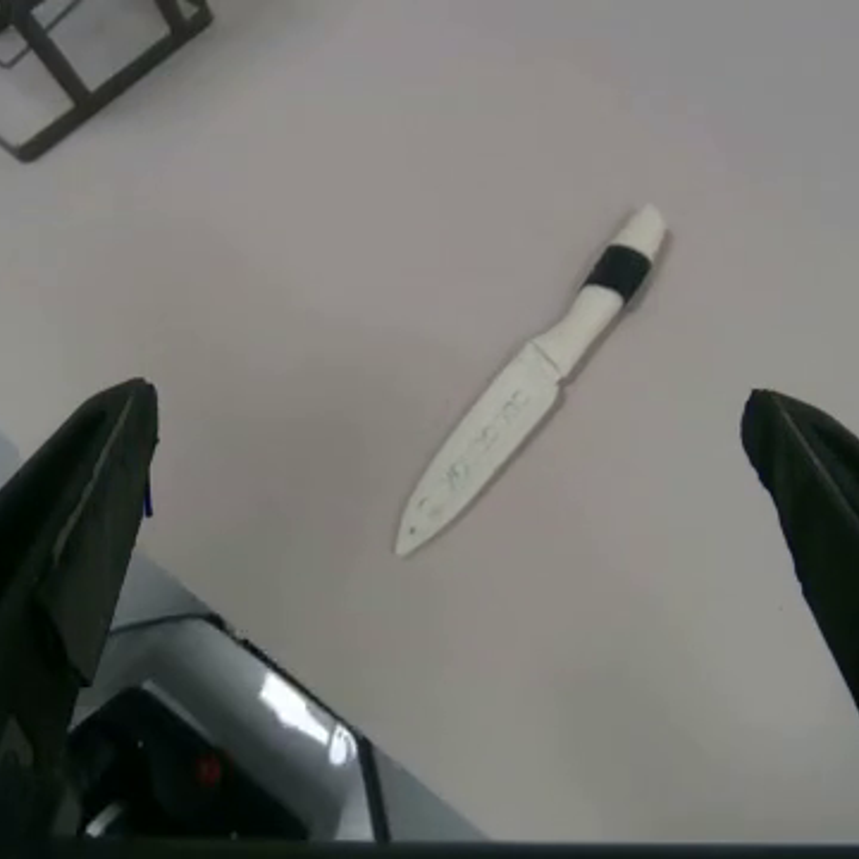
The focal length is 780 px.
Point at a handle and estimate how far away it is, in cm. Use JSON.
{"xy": [626, 261], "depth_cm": 34.2}
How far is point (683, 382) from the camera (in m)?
0.33
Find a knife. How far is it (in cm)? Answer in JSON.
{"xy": [514, 404], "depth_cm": 33.4}
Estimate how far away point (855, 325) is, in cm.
32.8
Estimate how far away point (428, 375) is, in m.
0.35
